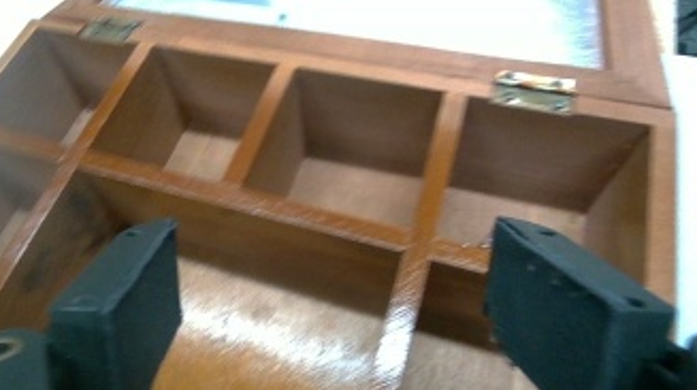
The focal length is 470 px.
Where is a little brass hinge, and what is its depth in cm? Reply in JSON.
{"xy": [525, 90], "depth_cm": 15.8}
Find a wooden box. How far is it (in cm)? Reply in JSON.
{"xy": [331, 154], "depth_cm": 21.2}
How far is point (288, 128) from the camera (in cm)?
18.5
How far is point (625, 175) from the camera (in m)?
0.156
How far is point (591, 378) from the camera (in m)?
0.069
